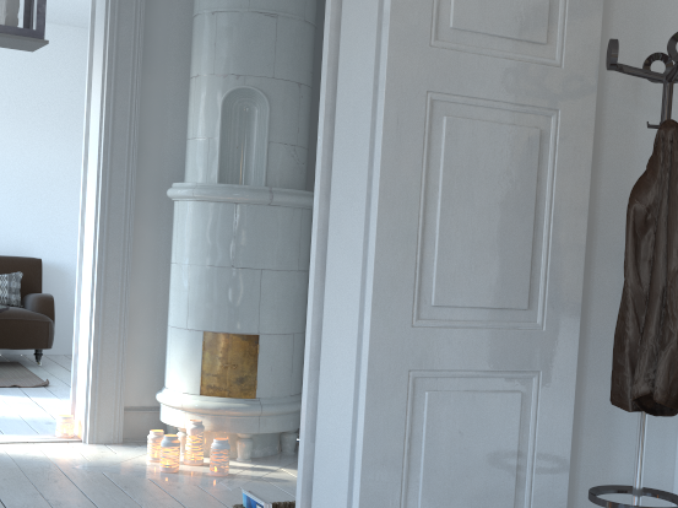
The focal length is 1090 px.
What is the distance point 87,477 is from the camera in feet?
15.6

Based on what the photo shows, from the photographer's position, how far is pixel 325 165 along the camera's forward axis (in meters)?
3.07

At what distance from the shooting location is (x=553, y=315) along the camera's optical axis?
299 cm

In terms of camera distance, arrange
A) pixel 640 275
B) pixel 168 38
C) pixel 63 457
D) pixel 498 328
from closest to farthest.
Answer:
pixel 640 275 < pixel 498 328 < pixel 63 457 < pixel 168 38

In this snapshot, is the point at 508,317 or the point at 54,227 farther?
the point at 54,227

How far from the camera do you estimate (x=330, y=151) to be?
10.1 feet

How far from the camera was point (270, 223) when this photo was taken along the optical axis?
5.29m

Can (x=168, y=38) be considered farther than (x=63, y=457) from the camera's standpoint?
Yes

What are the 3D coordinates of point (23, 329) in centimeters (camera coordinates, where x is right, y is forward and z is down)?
(-240, 835, 58)

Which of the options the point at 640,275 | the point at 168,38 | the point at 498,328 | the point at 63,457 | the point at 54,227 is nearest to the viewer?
the point at 640,275

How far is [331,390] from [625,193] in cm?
105

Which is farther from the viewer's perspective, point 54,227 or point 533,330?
point 54,227

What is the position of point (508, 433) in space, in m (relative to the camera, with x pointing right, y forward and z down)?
(0.46, 2.94, 0.49)

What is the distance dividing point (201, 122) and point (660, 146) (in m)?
3.06

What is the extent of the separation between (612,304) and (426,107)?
0.88m

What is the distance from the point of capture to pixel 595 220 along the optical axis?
3.15 m

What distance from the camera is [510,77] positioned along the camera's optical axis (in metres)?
2.90

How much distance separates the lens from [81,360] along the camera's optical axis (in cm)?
567

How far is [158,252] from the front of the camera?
571cm

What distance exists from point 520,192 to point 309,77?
2768 mm

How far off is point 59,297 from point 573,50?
7189mm

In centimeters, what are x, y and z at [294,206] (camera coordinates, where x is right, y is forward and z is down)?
(-22, 536, -23)

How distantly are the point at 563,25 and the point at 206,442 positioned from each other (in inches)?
123
